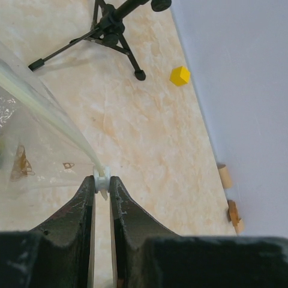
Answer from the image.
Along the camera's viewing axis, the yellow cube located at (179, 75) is 48.5 centimeters out.
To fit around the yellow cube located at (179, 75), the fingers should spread 3.7 centimeters.
